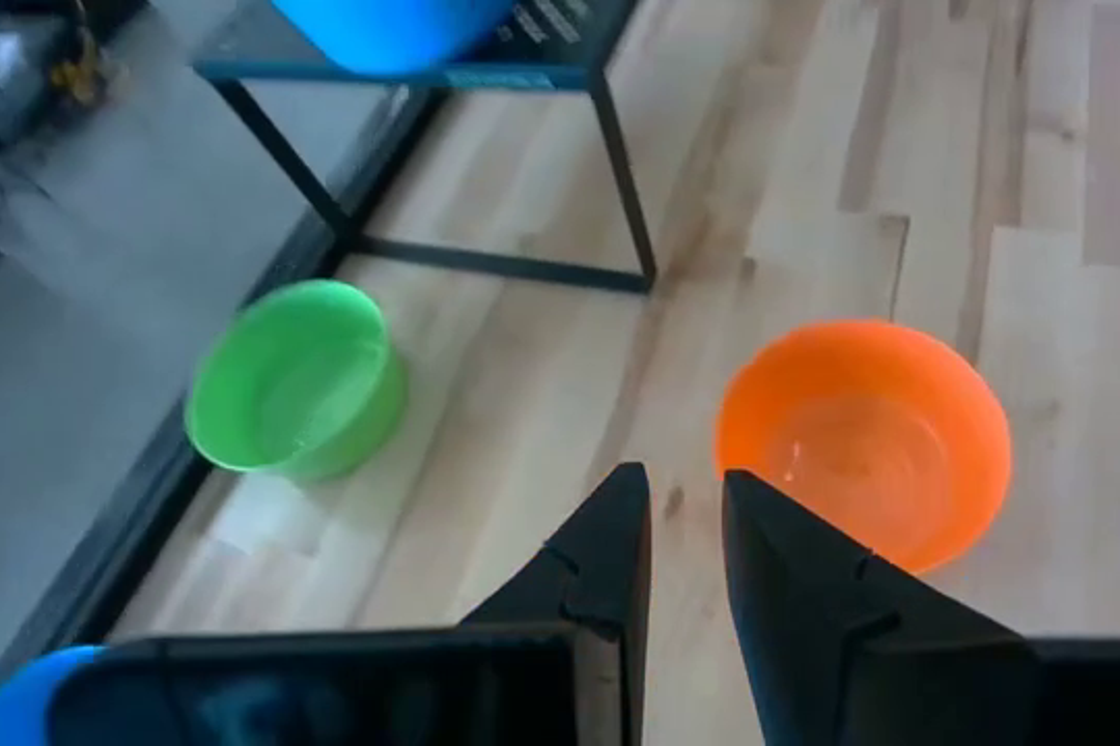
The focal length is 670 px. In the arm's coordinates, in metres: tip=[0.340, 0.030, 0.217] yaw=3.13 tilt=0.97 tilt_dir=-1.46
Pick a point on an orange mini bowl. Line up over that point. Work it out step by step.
Orange mini bowl: pixel (861, 421)
Where the gripper would land: (742, 708)
Gap right in the picture ≈ 0.071 m
Gap up in the picture ≈ 0.125 m
Picture right, in the arm's axes = (cos(yaw), sin(yaw)) = (cos(3.13), sin(3.13)) = (-1.000, 0.012)
Picture up, in the arm's axes = (-sin(yaw), cos(yaw)) = (-0.012, -1.000)
Move = gap right · picture right + gap up · picture up = 0.071 · (-1.000, 0.012) + 0.125 · (-0.012, -1.000) = (-0.072, -0.124) m
Target = tip + move = (0.340, 0.030) + (-0.072, -0.124) = (0.268, -0.094) m
Length of the move = √((-0.072)² + (-0.124)²) = 0.143 m
Already lined up (within 0.02 m)? 0.143 ≥ 0.02, so no
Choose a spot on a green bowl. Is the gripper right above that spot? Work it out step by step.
Green bowl: pixel (299, 392)
Where the gripper would land: (742, 708)
Gap right in the picture ≈ -0.251 m
Gap up in the picture ≈ 0.180 m
Picture right, in the arm's axes = (cos(yaw), sin(yaw)) = (cos(3.13), sin(3.13)) = (-1.000, 0.012)
Picture up, in the arm's axes = (-sin(yaw), cos(yaw)) = (-0.012, -1.000)
Move = gap right · picture right + gap up · picture up = -0.251 · (-1.000, 0.012) + 0.180 · (-0.012, -1.000) = (0.249, -0.183) m
Target = tip + move = (0.340, 0.030) + (0.249, -0.183) = (0.589, -0.153) m
Length of the move = √(0.249² + (-0.183)²) = 0.309 m
Lined up (within 0.02 m)? 0.309 ≥ 0.02, so no
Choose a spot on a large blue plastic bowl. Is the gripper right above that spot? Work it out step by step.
Large blue plastic bowl: pixel (386, 38)
Where the gripper would land: (742, 708)
Gap right in the picture ≈ -0.111 m
Gap up in the picture ≈ 0.214 m
Picture right, in the arm's axes = (cos(yaw), sin(yaw)) = (cos(3.13), sin(3.13)) = (-1.000, 0.012)
Picture up, in the arm's axes = (-sin(yaw), cos(yaw)) = (-0.012, -1.000)
Move = gap right · picture right + gap up · picture up = -0.111 · (-1.000, 0.012) + 0.214 · (-0.012, -1.000) = (0.108, -0.215) m
Target = tip + move = (0.340, 0.030) + (0.108, -0.215) = (0.448, -0.185) m
Length of the move = √(0.108² + (-0.215)²) = 0.241 m
Lined up (within 0.02 m)? 0.241 ≥ 0.02, so no
